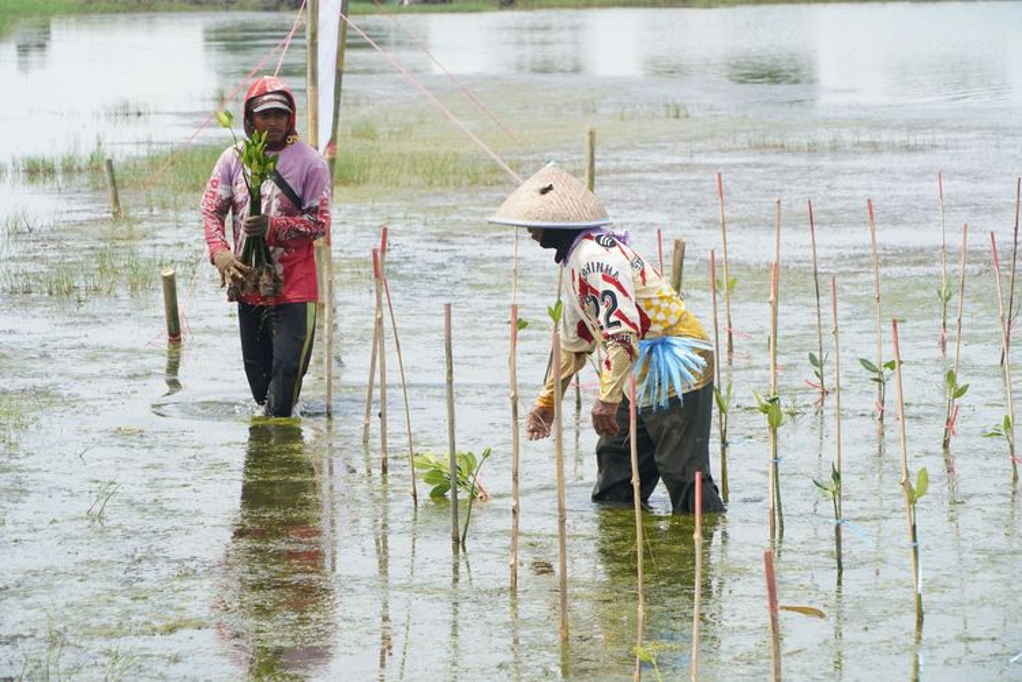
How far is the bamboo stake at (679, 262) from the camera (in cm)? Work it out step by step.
Endpoints: (680, 238), (676, 292)
Real size ≈ 27.6 cm
Size in the image = √((680 - 676)² + (292 - 238)²) = 54 px
Focal length ≈ 3430 px
Depth = focal length · real size / size in the image = 3430 · 27.6 / 54 = 1753.1 cm
